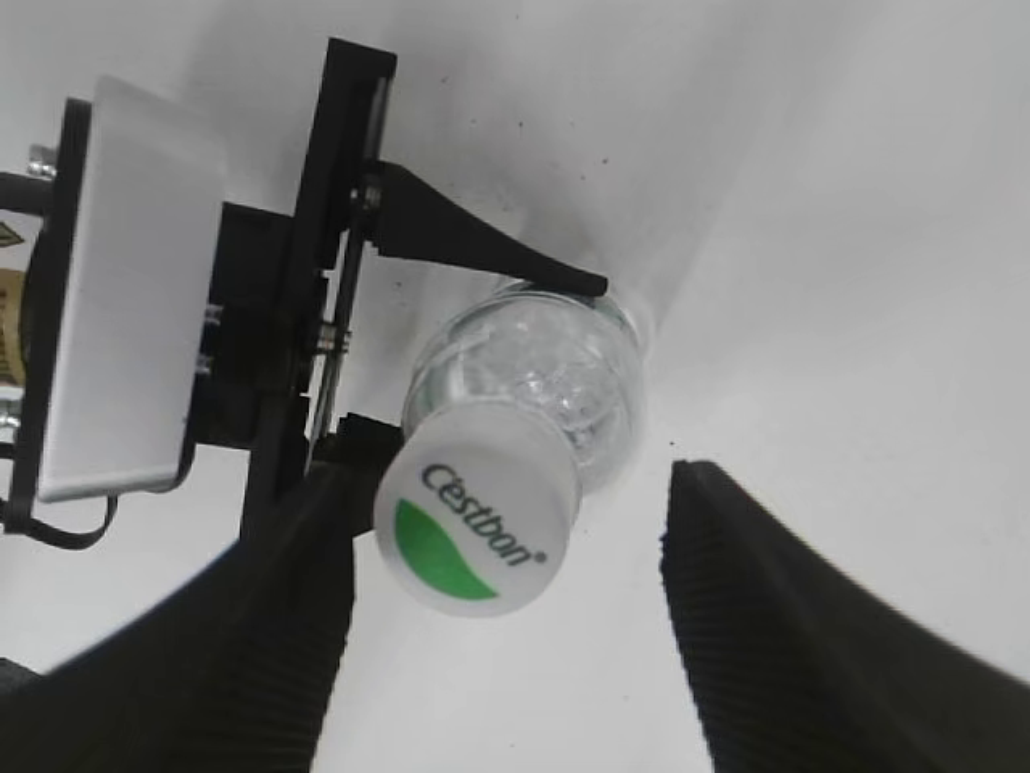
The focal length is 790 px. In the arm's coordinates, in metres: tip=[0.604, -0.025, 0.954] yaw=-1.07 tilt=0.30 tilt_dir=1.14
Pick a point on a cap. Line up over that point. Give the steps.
Cap: at (475, 508)
Spot straight below the gripper: (511, 522)
Error right in the picture ≈ -0.005 m
Error up in the picture ≈ 0.003 m
Picture right, in the arm's axes = (cos(yaw), sin(yaw)) = (cos(-1.07), sin(-1.07)) = (0.480, -0.877)
Picture up, in the arm's axes = (-sin(yaw), cos(yaw)) = (0.877, 0.480)
Move = error right × picture right + error up × picture up = -0.005 × (0.480, -0.877) + 0.003 × (0.877, 0.480) = (0.000, 0.006) m
Target = tip + move = (0.604, -0.025) + (0.000, 0.006) = (0.604, -0.019) m
Distance to move = √(0.000² + 0.006²) = 0.006 m
Lined up already (within 0.02 m)? 0.006 < 0.02, so yes
